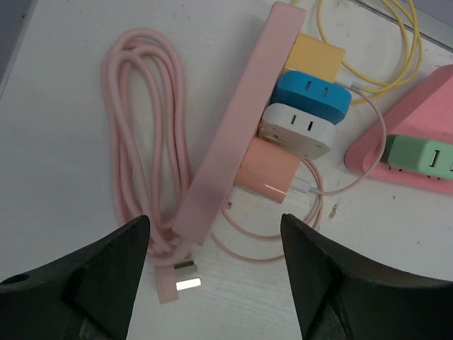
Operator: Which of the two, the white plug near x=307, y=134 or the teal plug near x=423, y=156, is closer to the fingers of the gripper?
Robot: white plug
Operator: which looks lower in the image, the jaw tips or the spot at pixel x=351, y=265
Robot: the spot at pixel x=351, y=265
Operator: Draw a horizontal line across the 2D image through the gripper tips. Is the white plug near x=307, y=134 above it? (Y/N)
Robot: Y
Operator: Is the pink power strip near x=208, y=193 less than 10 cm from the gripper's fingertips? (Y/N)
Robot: Y
